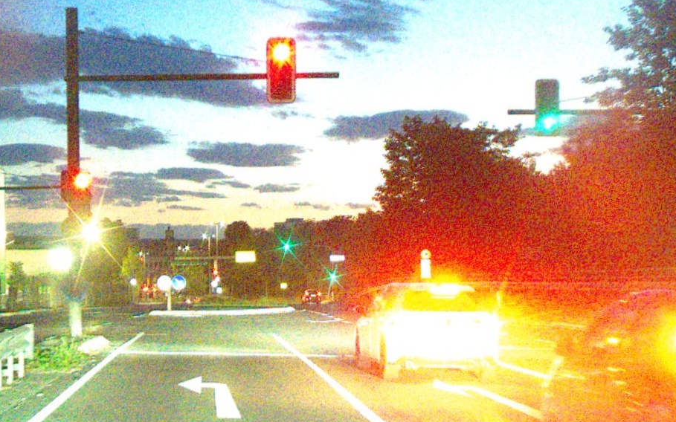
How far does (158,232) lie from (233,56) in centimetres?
2683

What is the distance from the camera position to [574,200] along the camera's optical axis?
59104 millimetres

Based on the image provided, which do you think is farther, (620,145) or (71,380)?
(620,145)

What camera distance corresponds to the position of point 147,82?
2698 cm

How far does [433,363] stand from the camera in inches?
707

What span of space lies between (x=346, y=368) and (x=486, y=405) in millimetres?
6030

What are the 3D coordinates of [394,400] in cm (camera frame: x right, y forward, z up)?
(70, 1514, -227)

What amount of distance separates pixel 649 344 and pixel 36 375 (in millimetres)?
11279

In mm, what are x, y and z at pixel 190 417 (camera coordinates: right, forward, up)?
(-1600, 12877, -2138)

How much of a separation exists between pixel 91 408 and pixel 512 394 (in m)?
5.89

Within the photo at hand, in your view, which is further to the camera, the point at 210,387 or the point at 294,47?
the point at 294,47

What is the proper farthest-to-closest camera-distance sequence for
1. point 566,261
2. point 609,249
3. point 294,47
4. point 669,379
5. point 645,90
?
point 566,261, point 609,249, point 645,90, point 294,47, point 669,379

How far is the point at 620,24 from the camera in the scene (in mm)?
51347

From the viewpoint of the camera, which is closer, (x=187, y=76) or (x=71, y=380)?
(x=71, y=380)

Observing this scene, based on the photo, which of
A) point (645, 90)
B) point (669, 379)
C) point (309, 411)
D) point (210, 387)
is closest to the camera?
point (669, 379)

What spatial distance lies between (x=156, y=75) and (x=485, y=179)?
55.1m

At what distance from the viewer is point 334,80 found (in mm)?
27552

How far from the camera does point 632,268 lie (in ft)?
143

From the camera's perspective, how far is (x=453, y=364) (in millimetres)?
17956

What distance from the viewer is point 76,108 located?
26.8m

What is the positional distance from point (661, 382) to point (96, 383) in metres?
10.2

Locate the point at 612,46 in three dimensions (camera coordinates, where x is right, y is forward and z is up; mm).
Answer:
(11108, 50625, 6357)

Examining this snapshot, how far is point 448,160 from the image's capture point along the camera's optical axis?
81128mm
